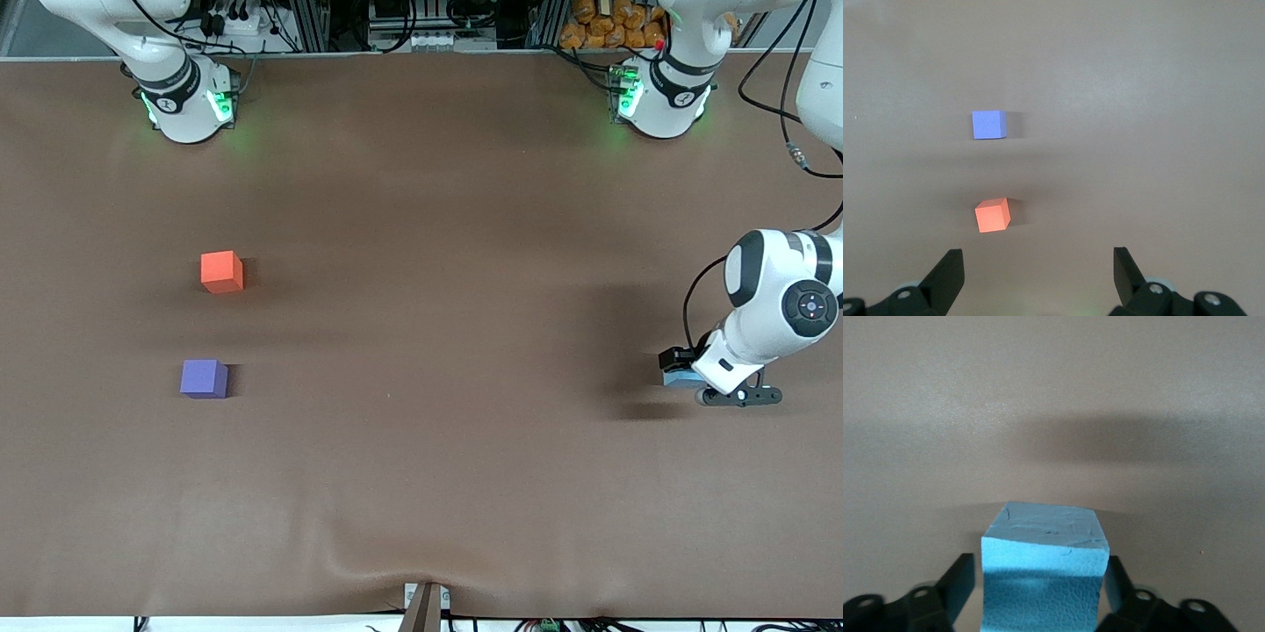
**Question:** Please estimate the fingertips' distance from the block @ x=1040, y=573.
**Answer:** The block @ x=1040, y=573 is located 0.052 meters from the end effector's fingertips.

